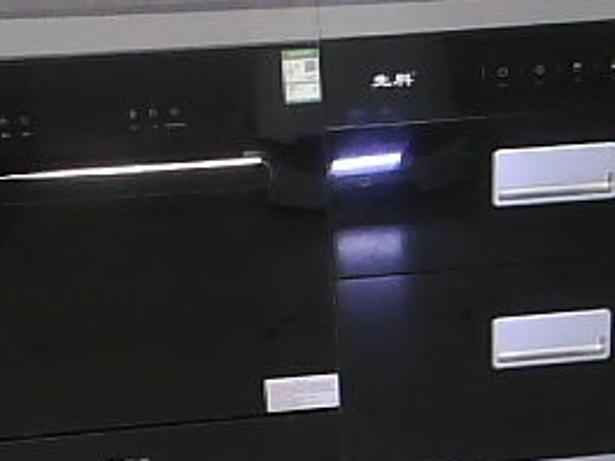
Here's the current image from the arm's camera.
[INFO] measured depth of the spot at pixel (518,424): 160 cm
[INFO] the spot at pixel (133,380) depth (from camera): 153 cm
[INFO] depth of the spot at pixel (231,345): 152 cm
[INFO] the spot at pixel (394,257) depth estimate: 149 cm
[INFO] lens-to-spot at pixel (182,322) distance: 150 cm
